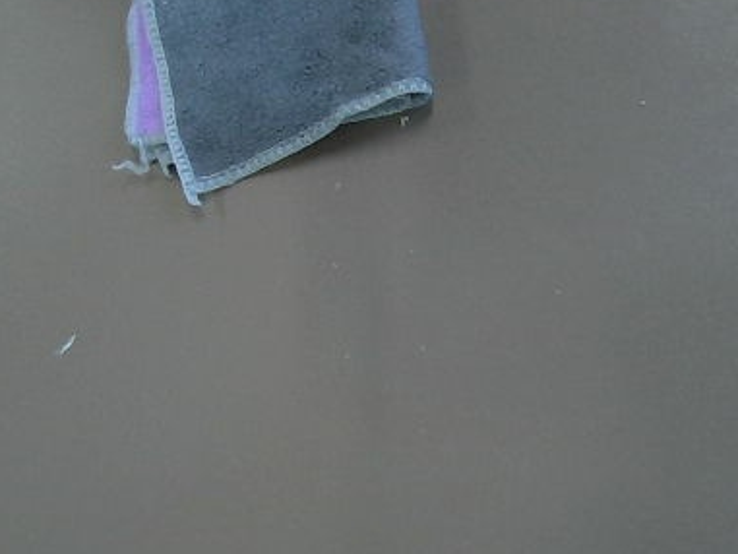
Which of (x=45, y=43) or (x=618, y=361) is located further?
(x=45, y=43)

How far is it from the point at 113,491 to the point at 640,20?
0.265m

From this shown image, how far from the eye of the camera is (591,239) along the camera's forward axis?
30.4 centimetres

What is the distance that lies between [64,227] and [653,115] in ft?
0.802

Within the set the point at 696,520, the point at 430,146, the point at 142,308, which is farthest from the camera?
the point at 142,308

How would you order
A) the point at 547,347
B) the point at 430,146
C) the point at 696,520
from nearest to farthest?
1. the point at 696,520
2. the point at 547,347
3. the point at 430,146

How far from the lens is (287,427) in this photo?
33.3 cm

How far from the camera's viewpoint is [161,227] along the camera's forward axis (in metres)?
0.373

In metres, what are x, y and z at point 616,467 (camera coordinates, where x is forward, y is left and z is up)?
(0.285, -0.081, -0.062)

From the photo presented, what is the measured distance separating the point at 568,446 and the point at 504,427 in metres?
0.023

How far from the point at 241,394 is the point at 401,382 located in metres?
0.065

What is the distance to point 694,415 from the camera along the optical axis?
0.279 m

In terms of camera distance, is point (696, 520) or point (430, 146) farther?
point (430, 146)

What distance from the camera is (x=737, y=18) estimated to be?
30.1cm

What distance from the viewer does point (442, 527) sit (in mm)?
302

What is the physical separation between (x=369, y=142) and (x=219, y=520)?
0.153m

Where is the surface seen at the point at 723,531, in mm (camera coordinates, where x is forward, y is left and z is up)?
(268, -110, -79)

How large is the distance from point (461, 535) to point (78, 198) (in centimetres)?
21.6

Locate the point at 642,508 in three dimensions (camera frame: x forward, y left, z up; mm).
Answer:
(279, -88, -74)

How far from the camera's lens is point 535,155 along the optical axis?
31.8 centimetres

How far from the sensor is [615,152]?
30.8 centimetres

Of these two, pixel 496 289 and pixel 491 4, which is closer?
pixel 496 289

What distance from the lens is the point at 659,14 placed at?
0.312 meters
